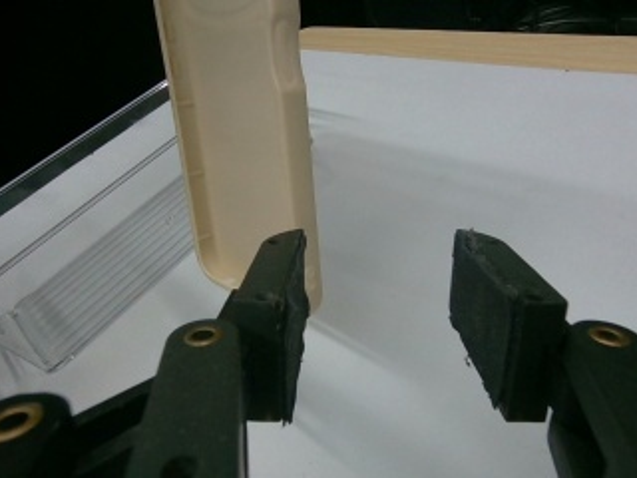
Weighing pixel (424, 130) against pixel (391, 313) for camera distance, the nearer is pixel (391, 313).
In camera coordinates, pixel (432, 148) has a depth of 30 cm.
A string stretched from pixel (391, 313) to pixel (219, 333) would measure 16 cm.
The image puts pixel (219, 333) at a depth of 7 cm.
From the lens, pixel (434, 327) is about 21 cm away.
